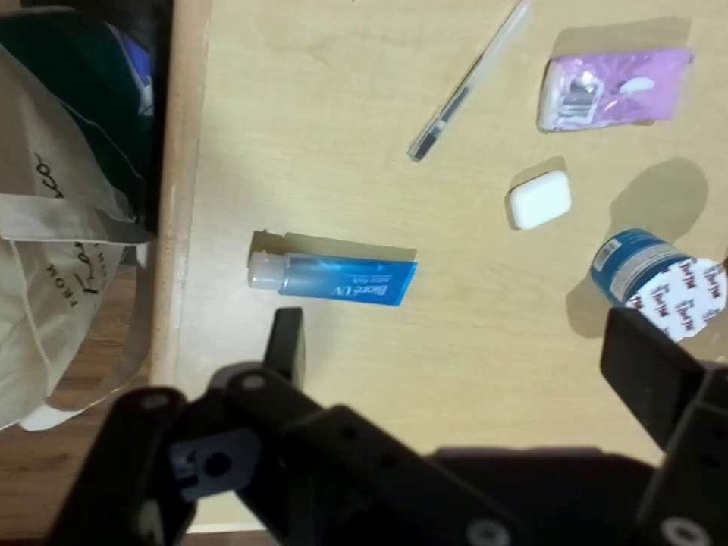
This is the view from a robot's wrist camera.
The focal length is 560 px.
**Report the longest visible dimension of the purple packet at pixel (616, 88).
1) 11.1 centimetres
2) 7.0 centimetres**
1)

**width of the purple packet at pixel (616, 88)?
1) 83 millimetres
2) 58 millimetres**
2)

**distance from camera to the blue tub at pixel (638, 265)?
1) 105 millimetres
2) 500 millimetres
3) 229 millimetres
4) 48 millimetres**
2)

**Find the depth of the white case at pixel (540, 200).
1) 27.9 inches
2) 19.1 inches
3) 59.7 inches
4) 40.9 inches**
2)

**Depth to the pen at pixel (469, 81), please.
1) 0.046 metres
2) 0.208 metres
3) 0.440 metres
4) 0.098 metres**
3)

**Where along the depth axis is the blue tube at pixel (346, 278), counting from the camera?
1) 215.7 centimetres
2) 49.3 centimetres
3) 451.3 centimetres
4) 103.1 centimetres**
2)

